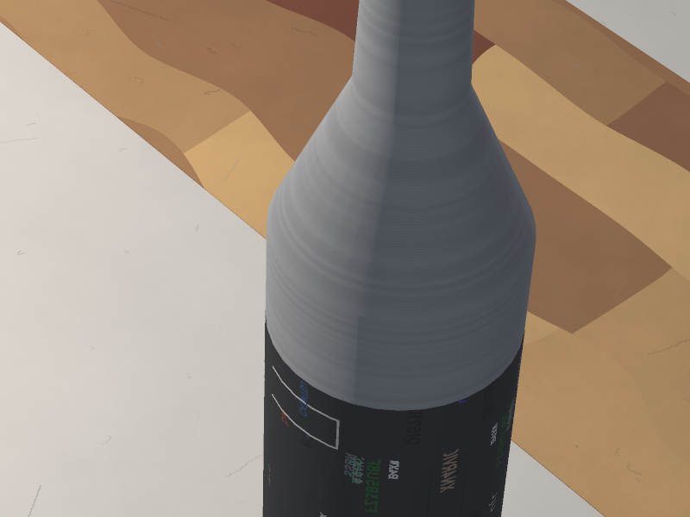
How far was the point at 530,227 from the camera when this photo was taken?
2.085 feet

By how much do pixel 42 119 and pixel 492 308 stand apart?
0.372 metres

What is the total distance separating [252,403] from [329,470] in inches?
7.01

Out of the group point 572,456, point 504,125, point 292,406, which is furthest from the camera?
point 504,125

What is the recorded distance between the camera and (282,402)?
2.180 feet

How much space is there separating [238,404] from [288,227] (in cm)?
22.4

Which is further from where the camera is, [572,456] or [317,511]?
[572,456]

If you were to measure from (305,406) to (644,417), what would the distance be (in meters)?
0.224

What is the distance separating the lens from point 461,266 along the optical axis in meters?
0.613

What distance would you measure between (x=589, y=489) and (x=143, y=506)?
0.159 m

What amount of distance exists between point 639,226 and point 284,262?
0.317 meters

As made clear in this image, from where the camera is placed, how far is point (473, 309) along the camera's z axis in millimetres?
619

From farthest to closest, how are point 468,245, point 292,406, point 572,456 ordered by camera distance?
point 572,456 > point 292,406 > point 468,245

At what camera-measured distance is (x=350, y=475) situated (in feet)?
2.174

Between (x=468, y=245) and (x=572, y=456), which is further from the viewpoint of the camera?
(x=572, y=456)

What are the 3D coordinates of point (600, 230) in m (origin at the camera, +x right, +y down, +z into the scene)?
(0.102, -0.011, 0.912)

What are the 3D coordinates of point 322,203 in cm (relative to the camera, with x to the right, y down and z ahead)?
(-0.6, -1.5, 61.4)

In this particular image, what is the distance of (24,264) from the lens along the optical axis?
2.913ft

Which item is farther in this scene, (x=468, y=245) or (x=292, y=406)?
(x=292, y=406)

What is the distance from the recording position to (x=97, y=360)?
853 mm

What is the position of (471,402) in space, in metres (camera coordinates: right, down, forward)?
(0.036, 0.041, 0.647)

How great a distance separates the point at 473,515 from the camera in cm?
68.9

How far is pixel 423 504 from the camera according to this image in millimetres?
671
